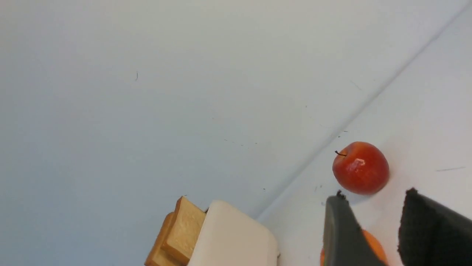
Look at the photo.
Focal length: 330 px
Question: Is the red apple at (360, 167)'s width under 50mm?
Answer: Nope.

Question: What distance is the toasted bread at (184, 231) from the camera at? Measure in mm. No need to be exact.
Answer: About 545mm.

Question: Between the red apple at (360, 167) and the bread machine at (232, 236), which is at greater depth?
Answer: The bread machine.

